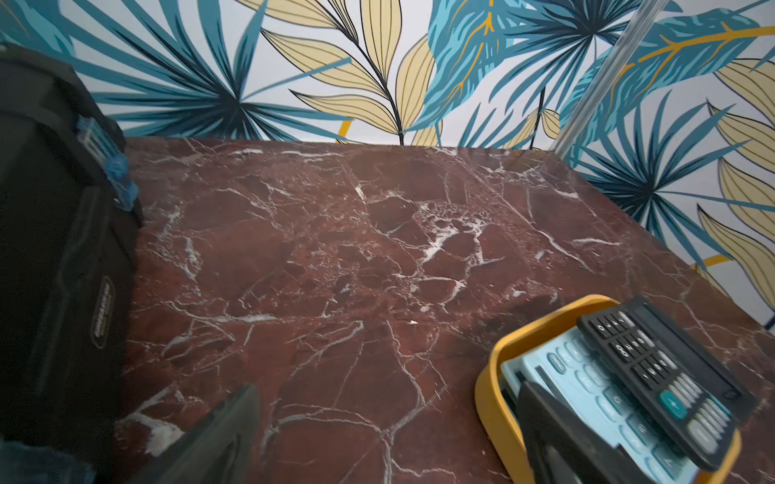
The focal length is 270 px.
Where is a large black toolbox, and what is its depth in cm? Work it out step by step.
Pixel: (68, 263)
Endpoints: (71, 68), (71, 453)
Span in pixels = 453 - 68 = 385 px
Actual span ≈ 29.0 cm
Depth = focal length × actual span / span in pixels = 270 × 29.0 / 385 = 20.3 cm
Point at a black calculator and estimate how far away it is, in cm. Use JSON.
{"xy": [692, 397], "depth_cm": 23.2}
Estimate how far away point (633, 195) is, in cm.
69.7
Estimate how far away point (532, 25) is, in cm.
59.1
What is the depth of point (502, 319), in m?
0.371
